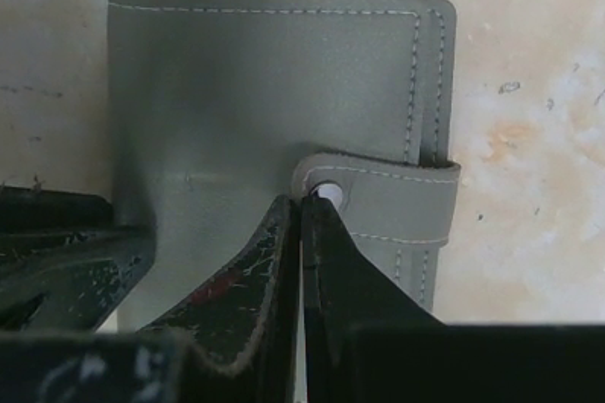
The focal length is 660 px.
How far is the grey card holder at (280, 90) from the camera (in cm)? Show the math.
Real span ≈ 8.2 cm
Opposite edges: (112, 159), (446, 149)
Span in pixels = sqrt((446 - 112)^2 + (159 - 149)^2) = 334 px
Depth = focal length * real span / span in pixels = 660 * 8.2 / 334 = 16.2 cm
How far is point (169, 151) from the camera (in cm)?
15.8
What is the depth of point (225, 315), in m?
0.081
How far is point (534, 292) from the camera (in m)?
0.190
